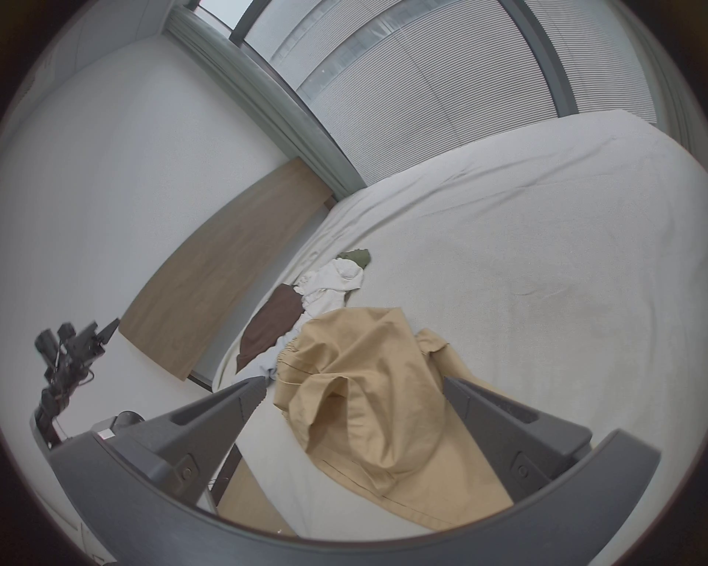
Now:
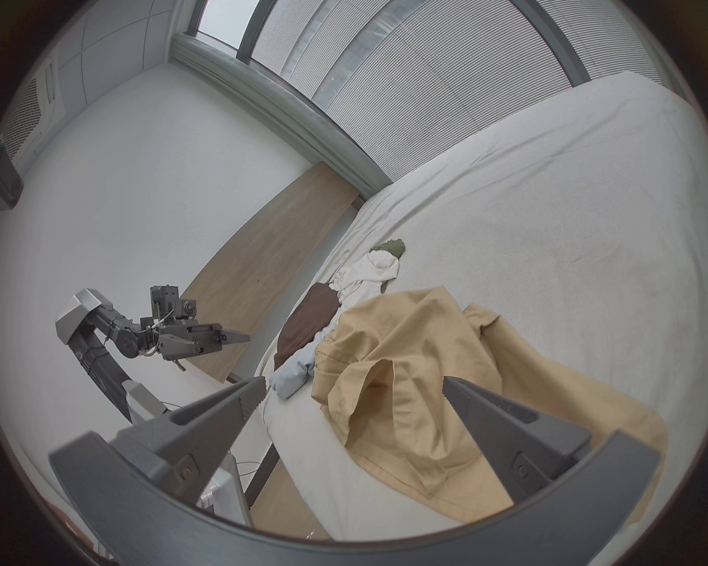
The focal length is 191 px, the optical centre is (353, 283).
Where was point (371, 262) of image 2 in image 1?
[336, 270]
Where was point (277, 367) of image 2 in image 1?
[239, 369]
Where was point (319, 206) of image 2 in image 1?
[291, 203]
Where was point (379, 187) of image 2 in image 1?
[353, 189]
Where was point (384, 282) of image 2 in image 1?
[347, 292]
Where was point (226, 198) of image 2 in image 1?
[196, 186]
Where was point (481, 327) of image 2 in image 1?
[430, 353]
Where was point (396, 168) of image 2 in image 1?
[373, 173]
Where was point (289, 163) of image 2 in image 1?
[266, 155]
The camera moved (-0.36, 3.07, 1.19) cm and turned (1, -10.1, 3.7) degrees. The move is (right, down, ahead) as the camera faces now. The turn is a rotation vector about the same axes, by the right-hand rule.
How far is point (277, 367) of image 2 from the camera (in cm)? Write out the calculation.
Same point in image 1: (239, 369)
Lens distortion: too large to triangulate
Estimated depth ≈ 50.2 cm
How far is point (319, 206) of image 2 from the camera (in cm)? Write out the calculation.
Same point in image 1: (291, 203)
Lens distortion: small
Corrected for the turn = (291, 203) rotated by (-1, 10.1, -3.7) degrees = (322, 213)
Shift in y = 213 − 206 = 7 px, too small to triangulate
Estimated depth ≈ 118.8 cm
